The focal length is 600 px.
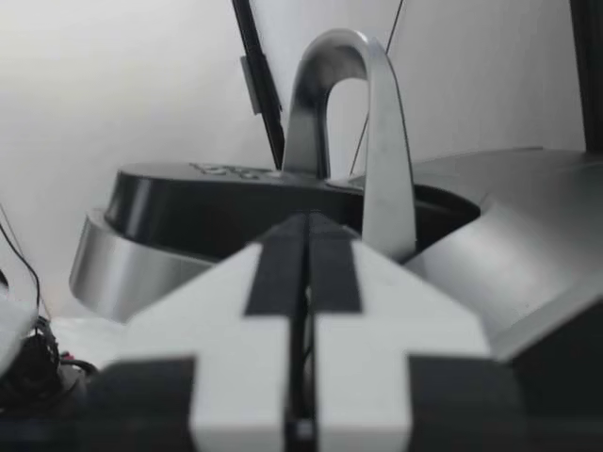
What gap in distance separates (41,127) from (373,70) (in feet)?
2.624

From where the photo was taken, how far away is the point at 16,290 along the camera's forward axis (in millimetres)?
1032

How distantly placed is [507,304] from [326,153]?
151 mm

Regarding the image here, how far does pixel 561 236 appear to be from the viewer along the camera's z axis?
21.8cm

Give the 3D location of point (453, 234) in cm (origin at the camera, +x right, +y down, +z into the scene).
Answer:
(6.2, 0.0, 24.0)

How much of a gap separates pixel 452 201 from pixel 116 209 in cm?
15.2

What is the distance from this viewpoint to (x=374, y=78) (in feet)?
0.765

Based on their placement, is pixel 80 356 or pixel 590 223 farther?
pixel 80 356

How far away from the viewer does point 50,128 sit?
0.905 metres

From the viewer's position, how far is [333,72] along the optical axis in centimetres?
28.5

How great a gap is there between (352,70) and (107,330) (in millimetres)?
836

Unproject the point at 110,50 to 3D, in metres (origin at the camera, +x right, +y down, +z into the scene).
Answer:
(-0.263, -0.259, 0.839)

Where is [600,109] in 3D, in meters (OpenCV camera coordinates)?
(0.156, -0.065, 0.310)

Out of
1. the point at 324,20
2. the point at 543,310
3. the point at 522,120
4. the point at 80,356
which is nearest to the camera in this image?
the point at 543,310

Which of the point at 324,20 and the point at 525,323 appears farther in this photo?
the point at 324,20

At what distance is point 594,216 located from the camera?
22.5cm

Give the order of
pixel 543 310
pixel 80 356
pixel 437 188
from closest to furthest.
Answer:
pixel 543 310, pixel 437 188, pixel 80 356

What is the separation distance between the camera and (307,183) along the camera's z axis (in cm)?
25.4

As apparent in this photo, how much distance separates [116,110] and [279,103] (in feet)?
0.809

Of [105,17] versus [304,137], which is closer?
[304,137]

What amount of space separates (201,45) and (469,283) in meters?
0.679

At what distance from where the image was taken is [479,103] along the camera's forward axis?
511 mm

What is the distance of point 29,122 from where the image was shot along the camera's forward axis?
91.0 cm
